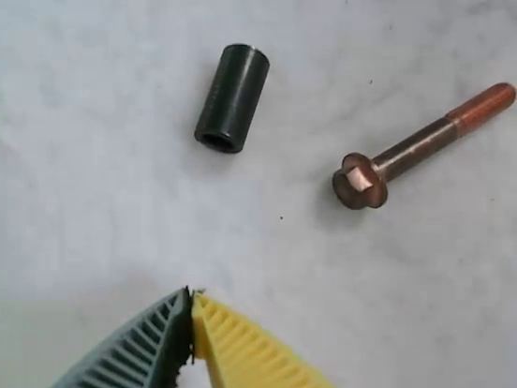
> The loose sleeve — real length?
about 0.037 m
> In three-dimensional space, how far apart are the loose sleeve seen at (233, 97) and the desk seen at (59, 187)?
about 0.069 m
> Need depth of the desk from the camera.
about 0.152 m
